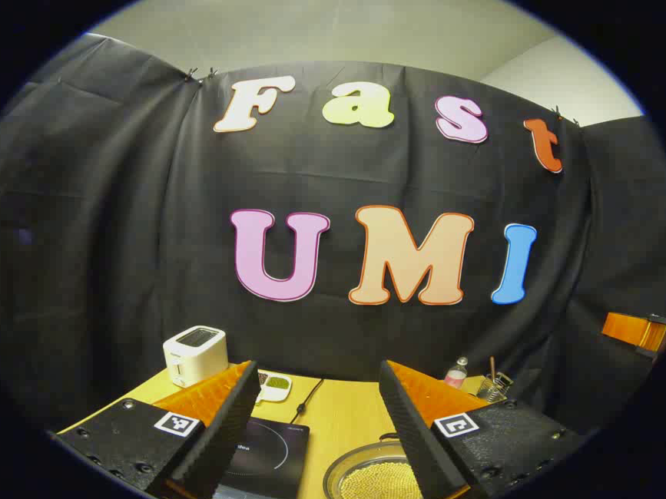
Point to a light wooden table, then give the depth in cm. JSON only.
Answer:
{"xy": [344, 417], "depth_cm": 48.8}

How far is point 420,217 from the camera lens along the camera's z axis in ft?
2.115

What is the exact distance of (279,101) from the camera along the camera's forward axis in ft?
2.223

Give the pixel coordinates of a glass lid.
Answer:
(376, 483)

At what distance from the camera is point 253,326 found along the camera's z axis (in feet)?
2.290

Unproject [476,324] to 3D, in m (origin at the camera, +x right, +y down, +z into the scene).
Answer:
(0.463, 0.266, 0.655)

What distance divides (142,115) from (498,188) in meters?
1.239

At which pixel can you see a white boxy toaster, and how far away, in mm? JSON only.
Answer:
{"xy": [196, 355], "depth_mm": 506}

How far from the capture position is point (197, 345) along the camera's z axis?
21.07 inches

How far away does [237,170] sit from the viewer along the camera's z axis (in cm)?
68.6

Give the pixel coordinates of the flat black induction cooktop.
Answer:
(266, 467)

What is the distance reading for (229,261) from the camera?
27.46 inches

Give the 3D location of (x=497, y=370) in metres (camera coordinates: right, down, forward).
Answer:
(0.614, 0.494, 0.646)

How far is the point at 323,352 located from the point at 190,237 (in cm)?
59.1

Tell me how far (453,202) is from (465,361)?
19.67 inches

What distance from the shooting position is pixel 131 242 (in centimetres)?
61.5

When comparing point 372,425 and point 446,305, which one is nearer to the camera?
point 372,425

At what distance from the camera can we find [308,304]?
684 mm

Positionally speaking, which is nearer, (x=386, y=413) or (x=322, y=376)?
(x=386, y=413)

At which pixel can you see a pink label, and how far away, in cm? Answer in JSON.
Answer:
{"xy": [455, 375], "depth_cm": 51.9}

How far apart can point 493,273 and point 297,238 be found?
23.79 inches
